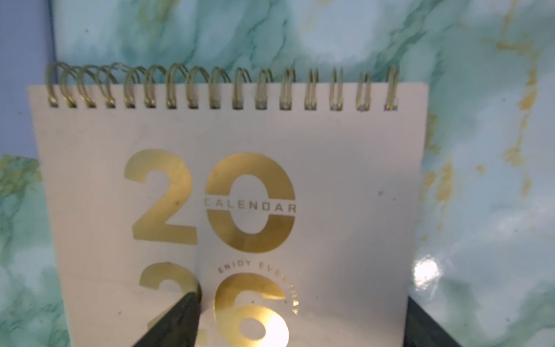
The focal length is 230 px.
From the viewpoint of this photo, pixel (133,141) is 8.1 cm away.
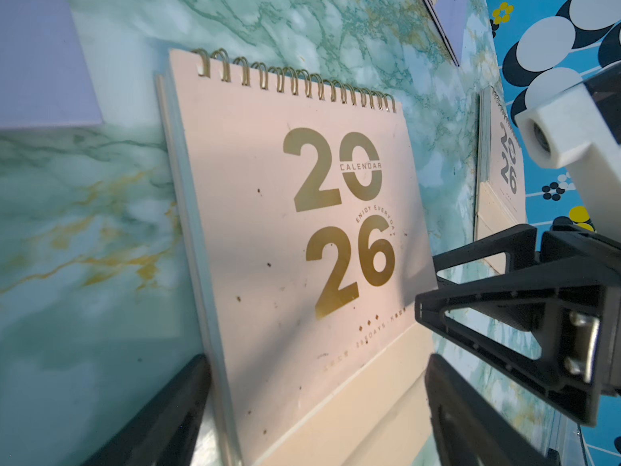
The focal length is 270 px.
From the viewpoint of this photo, pixel (579,149) is 12.4 cm away.
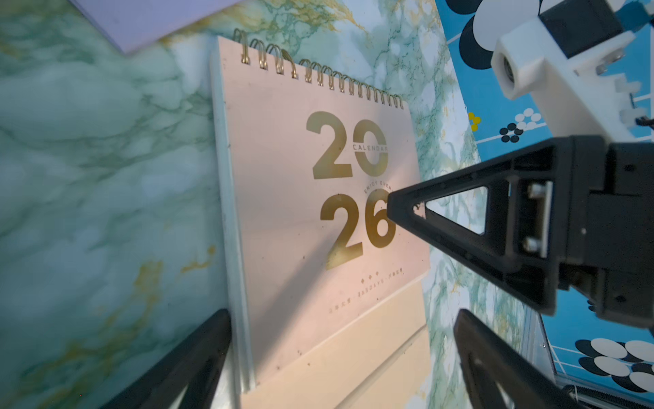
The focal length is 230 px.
From the viewpoint of this photo, pixel (420,75) is 24.0 cm away.
